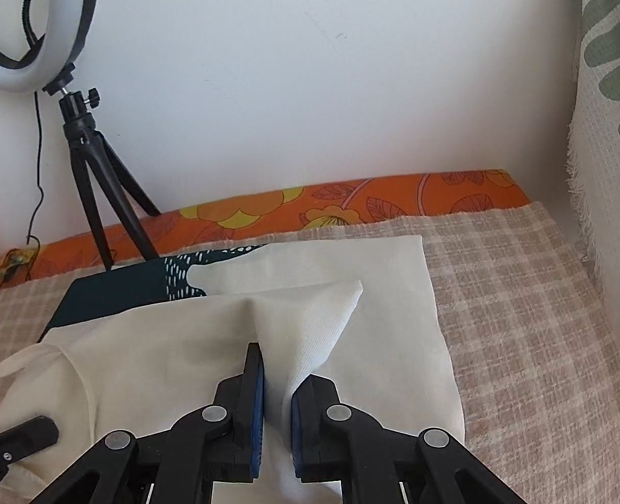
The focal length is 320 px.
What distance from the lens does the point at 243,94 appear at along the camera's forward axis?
0.29 metres

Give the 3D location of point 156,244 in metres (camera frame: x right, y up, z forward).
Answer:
(-0.184, 0.011, 0.347)

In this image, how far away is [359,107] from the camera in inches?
12.54

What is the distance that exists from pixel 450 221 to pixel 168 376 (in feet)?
1.00

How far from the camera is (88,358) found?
0.477 ft

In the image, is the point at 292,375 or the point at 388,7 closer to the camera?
the point at 292,375

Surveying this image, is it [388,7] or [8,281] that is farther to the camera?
[8,281]

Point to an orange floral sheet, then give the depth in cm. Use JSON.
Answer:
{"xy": [333, 201], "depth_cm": 36.8}

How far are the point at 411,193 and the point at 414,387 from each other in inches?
10.31

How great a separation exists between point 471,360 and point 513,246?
0.15 m

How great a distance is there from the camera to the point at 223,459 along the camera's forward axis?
0.06m

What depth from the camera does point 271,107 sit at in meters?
0.31

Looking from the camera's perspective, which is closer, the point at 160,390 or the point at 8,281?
the point at 160,390

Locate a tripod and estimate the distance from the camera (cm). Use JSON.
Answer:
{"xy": [98, 170], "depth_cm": 23.8}

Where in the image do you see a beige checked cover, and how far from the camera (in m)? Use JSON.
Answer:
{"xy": [512, 319], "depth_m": 0.237}

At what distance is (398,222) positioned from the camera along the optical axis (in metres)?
0.32

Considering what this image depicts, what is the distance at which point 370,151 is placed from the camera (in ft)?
1.19

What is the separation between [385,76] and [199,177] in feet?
0.80

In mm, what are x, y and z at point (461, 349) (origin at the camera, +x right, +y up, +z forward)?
(125, -76, 227)

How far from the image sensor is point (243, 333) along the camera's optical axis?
0.13 meters
